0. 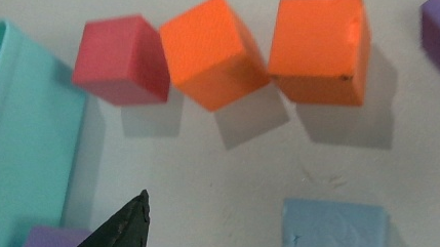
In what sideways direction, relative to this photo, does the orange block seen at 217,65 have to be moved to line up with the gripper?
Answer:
Right
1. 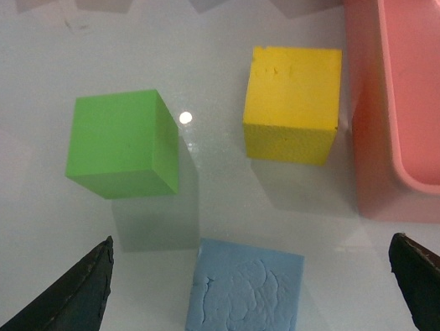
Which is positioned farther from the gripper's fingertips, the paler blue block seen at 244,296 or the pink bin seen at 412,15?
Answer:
The pink bin
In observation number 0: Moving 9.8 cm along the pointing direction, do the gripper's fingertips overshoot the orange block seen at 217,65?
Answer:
No
